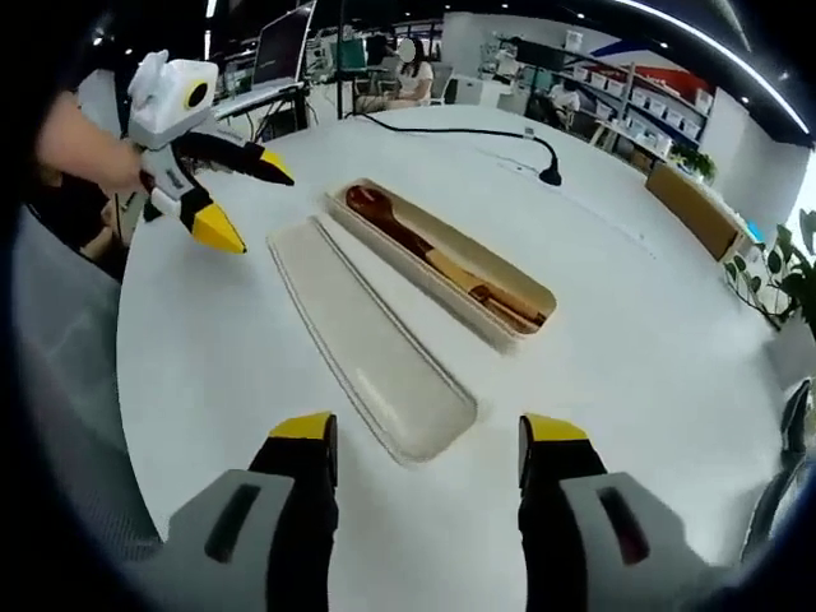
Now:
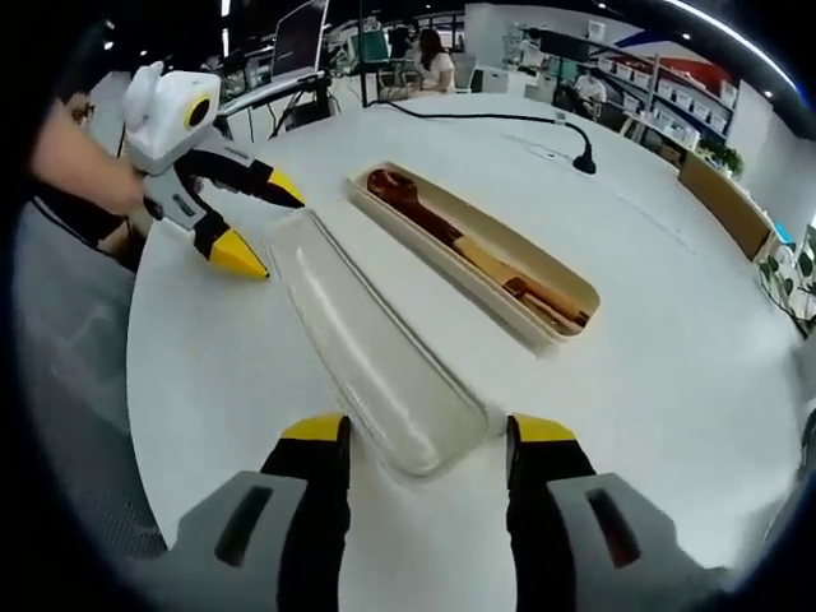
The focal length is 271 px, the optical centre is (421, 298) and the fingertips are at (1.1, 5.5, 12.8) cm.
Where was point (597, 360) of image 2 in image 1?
[557, 357]
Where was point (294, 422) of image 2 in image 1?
[282, 421]
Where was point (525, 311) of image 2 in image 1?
[489, 314]
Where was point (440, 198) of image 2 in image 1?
[413, 214]
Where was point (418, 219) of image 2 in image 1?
[393, 233]
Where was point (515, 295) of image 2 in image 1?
[480, 300]
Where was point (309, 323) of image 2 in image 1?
[306, 312]
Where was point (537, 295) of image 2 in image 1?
[499, 299]
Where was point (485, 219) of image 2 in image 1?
[454, 234]
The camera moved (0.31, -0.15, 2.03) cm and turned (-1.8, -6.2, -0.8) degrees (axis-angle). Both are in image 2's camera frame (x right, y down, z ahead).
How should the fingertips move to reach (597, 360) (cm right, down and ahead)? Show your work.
Same point in image 1: (557, 357)
Lens distortion: too large to triangulate
Depth ≈ 13.9 cm
Right of the camera ≈ 10.9 cm
Down from the camera ≈ 3.9 cm
From the fingertips = (right, down, depth) - fingertips = (10.9, 3.9, 13.9) - (1.1, 5.5, 12.8) = (9.8, -1.6, 1.1) cm
Is that point where the fingertips would close? no
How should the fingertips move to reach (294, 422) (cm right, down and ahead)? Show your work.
Same point in image 1: (282, 421)
Lens distortion: too large to triangulate
Depth ≈ 12.0 cm
Right of the camera ≈ -6.7 cm
Down from the camera ≈ 6.6 cm
From the fingertips = (right, down, depth) - fingertips = (-6.7, 6.6, 12.0) - (1.1, 5.5, 12.8) = (-7.8, 1.1, -0.8) cm
Is that point where the fingertips would close? no
